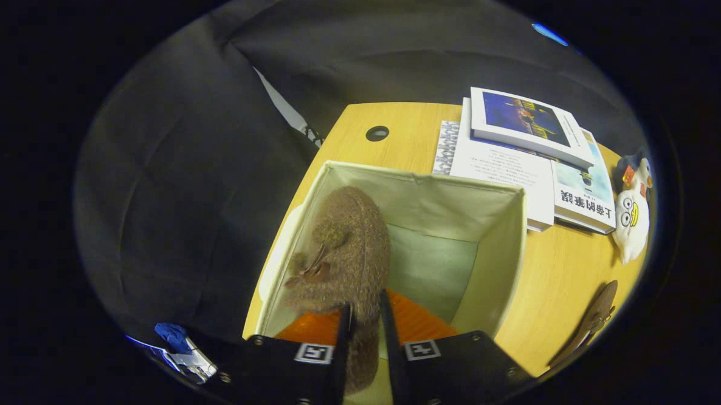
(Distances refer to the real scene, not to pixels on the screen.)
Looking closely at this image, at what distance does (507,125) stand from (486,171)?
0.350 ft

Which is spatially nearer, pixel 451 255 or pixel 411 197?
pixel 411 197

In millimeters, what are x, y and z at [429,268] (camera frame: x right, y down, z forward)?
(103, 111, 271)

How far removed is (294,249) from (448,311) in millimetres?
231

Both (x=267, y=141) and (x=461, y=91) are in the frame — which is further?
(x=267, y=141)

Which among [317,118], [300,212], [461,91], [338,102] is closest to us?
[300,212]

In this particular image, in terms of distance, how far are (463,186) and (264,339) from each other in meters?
0.186

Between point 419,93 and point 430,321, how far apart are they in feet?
2.018

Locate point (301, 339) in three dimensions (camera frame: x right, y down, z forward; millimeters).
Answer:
(-29, 75, 71)

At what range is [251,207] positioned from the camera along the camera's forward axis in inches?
27.69

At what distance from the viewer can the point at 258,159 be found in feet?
2.244

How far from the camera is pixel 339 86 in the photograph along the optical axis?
22.14 inches

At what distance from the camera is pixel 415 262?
28.4 centimetres

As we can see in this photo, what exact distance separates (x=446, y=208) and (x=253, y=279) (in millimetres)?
845

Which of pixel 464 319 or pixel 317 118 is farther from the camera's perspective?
pixel 317 118

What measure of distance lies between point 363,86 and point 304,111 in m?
0.318

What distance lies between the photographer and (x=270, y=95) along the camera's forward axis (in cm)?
64.9

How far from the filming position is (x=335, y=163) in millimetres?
205

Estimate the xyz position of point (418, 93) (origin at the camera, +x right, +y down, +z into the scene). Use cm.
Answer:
(16.7, -37.3, 48.8)

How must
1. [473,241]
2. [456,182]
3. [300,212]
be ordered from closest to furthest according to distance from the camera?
[456,182] → [300,212] → [473,241]

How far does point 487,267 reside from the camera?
0.177 m

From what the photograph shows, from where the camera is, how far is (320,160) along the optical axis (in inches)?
19.85

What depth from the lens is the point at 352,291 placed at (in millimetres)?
123
